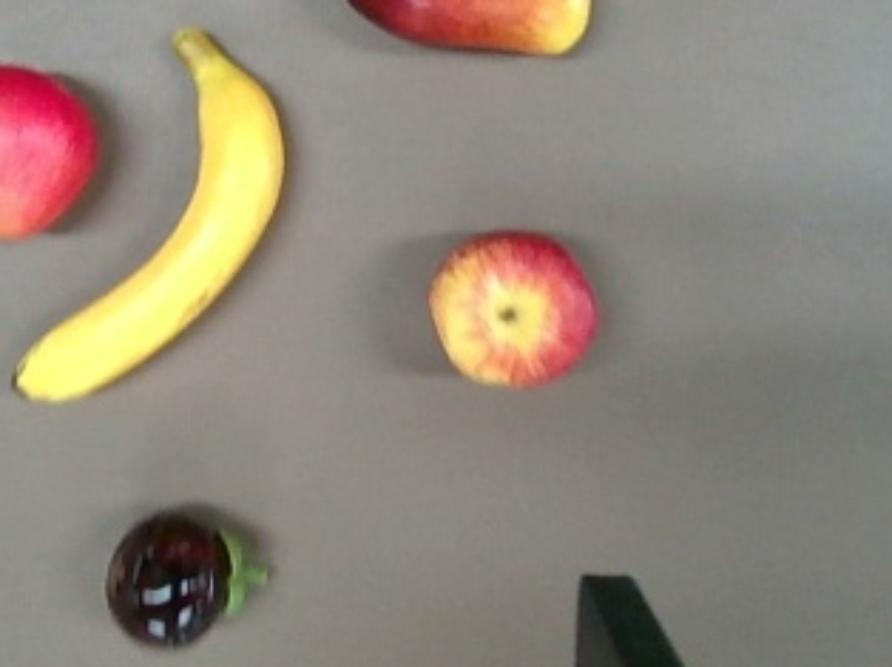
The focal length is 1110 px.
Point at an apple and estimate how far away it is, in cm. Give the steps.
Location: (515, 307)
Opposite edges: (430, 310), (597, 310)
Size in pixels = 597 - 430 = 167 px
Actual size: about 7.2 cm
Depth = focal length * actual size / size in pixels = 1110 * 7.2 / 167 = 47.9 cm
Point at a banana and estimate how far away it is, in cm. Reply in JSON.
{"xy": [171, 248], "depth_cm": 50.7}
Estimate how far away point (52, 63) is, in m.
0.539
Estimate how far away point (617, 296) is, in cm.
53.2
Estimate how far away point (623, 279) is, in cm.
53.1
